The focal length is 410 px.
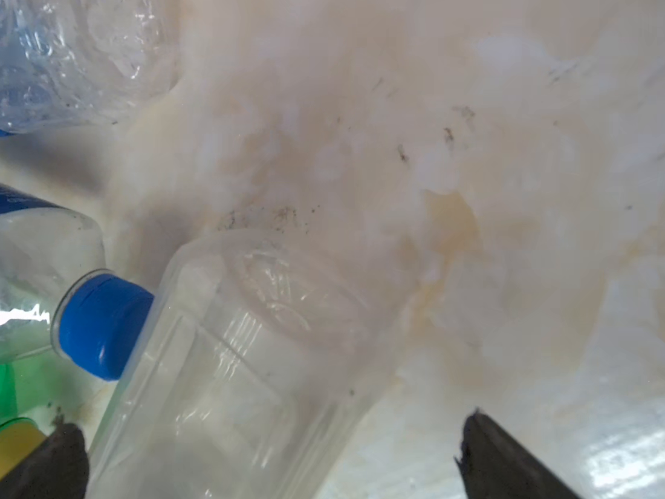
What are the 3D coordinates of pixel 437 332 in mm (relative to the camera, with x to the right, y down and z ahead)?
(32, 24, 140)

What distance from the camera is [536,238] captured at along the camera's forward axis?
5.20 inches

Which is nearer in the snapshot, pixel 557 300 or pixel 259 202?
pixel 557 300

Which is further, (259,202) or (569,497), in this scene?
(259,202)

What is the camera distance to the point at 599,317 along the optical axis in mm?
130

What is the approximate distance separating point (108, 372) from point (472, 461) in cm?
11.3

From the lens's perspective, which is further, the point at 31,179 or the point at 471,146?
the point at 31,179

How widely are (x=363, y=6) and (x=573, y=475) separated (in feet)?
0.494

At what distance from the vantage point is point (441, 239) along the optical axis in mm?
138

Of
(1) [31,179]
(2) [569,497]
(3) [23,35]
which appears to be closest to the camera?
(2) [569,497]

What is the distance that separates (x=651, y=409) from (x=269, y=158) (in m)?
0.132

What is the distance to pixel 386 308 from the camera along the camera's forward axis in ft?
0.470

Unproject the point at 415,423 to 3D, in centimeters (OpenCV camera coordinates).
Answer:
(2.5, 5.2, 14.3)

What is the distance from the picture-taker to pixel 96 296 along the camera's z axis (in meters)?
0.133

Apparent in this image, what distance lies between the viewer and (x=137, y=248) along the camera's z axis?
6.59 inches

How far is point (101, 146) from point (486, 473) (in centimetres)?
17.9

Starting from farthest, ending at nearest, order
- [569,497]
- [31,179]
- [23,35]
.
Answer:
[31,179]
[23,35]
[569,497]

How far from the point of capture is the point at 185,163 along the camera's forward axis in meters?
0.160

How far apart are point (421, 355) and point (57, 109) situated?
15.4 cm

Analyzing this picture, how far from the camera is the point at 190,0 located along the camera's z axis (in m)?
0.156

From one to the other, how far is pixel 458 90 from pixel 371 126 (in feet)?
0.095

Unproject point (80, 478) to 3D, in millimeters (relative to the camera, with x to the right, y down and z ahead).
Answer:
(-58, 49, 90)

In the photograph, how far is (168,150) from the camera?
161 millimetres
